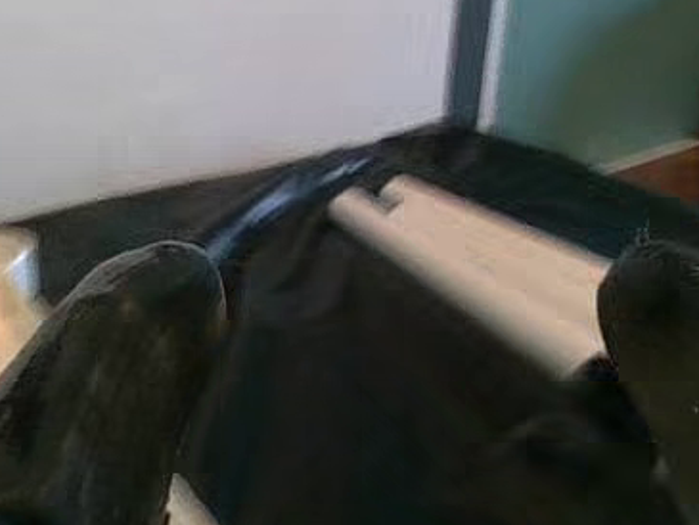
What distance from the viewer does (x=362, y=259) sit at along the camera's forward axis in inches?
21.63

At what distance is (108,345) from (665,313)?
0.194 feet

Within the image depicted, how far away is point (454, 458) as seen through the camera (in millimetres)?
366

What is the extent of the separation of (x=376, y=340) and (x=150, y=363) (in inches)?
15.14

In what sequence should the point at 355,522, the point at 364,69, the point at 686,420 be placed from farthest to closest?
the point at 364,69 → the point at 355,522 → the point at 686,420

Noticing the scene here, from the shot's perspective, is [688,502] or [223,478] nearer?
[688,502]

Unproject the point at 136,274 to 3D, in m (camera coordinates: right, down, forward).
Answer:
(-0.023, 0.001, 0.085)

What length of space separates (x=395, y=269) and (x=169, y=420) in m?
0.457

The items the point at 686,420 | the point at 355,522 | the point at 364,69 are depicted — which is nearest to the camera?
the point at 686,420

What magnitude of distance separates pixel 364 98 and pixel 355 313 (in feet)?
1.360

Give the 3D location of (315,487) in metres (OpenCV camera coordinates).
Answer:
(-0.015, 0.099, 0.349)

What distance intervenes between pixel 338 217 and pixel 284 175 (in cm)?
9.0

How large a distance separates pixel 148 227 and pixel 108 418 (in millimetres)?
521

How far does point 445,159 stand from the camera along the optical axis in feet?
2.491

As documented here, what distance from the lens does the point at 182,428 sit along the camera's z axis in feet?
0.294

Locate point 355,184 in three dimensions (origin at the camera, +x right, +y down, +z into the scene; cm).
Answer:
(0.5, -6.8, 67.6)

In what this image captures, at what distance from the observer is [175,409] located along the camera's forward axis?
0.278 feet

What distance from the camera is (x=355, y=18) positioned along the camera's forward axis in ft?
2.609

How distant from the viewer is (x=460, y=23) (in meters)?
0.878

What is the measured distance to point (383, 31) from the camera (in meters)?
0.826

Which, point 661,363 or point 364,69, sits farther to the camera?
point 364,69

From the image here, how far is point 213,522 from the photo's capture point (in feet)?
1.068
